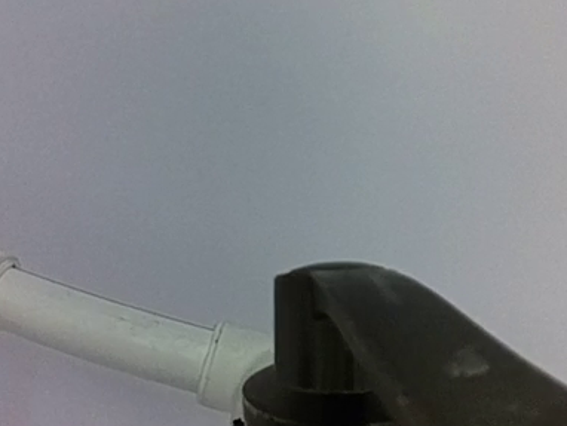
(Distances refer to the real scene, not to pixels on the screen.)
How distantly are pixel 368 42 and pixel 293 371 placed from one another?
46.2 centimetres

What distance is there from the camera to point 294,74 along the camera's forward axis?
1.612 feet

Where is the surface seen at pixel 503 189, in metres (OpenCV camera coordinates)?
(0.218, -0.022, 0.474)

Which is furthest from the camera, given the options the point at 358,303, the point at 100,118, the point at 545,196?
the point at 100,118

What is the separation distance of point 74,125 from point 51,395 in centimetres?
29.5

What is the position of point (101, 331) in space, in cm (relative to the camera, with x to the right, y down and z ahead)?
(-6.9, 4.5, 18.3)

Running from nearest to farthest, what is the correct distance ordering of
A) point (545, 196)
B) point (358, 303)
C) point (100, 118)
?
point (358, 303) < point (545, 196) < point (100, 118)

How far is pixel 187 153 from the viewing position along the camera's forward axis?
49.7 cm

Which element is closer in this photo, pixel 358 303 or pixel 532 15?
pixel 358 303

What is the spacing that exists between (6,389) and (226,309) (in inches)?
11.34

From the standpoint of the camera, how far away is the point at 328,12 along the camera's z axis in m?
0.49

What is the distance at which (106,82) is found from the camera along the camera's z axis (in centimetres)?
50.4

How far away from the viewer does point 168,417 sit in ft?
1.63

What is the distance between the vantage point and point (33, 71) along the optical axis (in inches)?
20.09

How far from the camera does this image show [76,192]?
50.4cm

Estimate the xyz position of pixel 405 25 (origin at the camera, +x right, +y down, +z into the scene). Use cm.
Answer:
(12.2, -19.0, 48.5)

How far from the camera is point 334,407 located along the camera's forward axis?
7.2cm

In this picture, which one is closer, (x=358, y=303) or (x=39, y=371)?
(x=358, y=303)

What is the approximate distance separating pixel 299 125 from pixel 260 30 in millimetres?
107

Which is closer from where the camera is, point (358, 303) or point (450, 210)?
point (358, 303)

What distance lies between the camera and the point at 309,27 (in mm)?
491

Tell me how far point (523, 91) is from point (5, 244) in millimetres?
576

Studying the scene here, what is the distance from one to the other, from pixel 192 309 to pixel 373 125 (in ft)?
0.83
